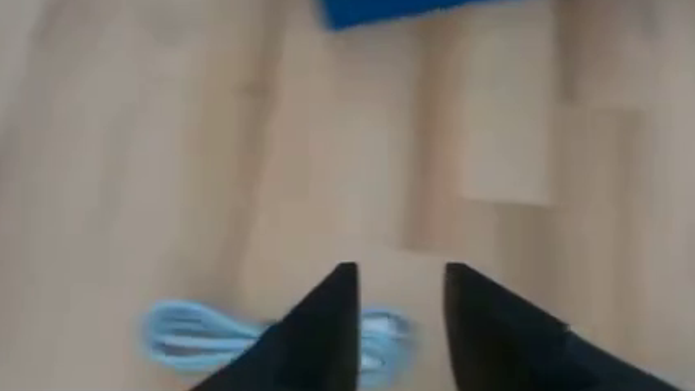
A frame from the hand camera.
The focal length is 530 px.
Input: Which one is more in the foreground, point (246, 33) or point (408, 238)? Tell me briefly.
Output: Between point (246, 33) and point (408, 238), the one that comes first in depth is point (408, 238).
Input: Which one is more in the foreground, point (107, 80) or point (183, 372)? Tell me briefly.
Output: Between point (107, 80) and point (183, 372), the one that comes first in depth is point (183, 372).
Input: Which one is more in the foreground, point (600, 324) or point (286, 187)? Tell me briefly.
Output: Between point (600, 324) and point (286, 187), the one that comes first in depth is point (600, 324).
Input: Give the depth of point (285, 364) relative to the camera. Tell me briefly.
Output: In camera coordinates, point (285, 364) has a depth of 0.065 metres.
Input: How far would I have to move to get from point (246, 33) to point (600, 324) in a straight line? Tell me briefly.
Output: The real-world distance between point (246, 33) and point (600, 324) is approximately 0.218 metres.
Input: Taking depth into account, what's the distance between point (107, 80) and point (285, 364)? Tell me briefly.
Output: The distance from point (107, 80) to point (285, 364) is 0.256 metres.
